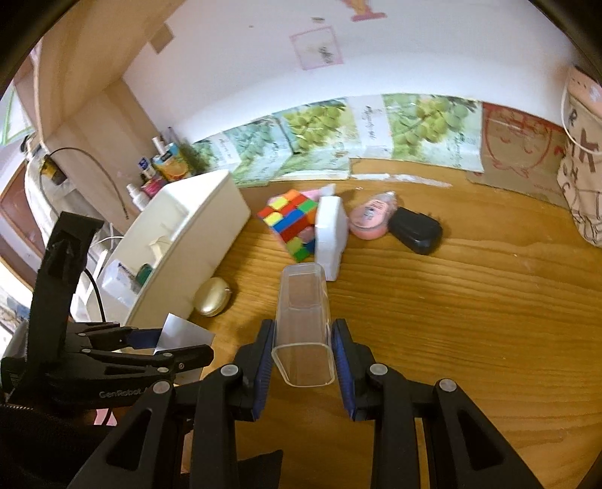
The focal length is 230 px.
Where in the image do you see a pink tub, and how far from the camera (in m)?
(371, 220), 0.254 m

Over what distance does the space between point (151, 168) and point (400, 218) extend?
611mm

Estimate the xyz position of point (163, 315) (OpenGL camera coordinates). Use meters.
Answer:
(-0.178, -0.062, -0.248)

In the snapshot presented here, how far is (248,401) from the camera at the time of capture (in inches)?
2.69

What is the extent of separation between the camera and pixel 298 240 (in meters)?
0.26

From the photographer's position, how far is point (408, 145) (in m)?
0.33

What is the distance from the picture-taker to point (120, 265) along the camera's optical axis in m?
0.32

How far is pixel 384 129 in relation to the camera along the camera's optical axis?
32.7 centimetres

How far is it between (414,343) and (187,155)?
72.9cm

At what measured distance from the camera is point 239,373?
3.02 inches

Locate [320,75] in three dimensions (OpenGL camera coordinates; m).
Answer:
(0.025, 0.308, -0.281)

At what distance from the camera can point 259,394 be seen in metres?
0.07

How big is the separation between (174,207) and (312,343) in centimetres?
48.6

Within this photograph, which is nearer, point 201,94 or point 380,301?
point 380,301

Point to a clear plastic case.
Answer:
[304,324]

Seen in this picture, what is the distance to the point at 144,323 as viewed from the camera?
0.22 metres

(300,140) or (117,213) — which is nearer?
(300,140)

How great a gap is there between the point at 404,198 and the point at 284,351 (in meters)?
0.26

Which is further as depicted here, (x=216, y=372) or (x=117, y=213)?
(x=117, y=213)
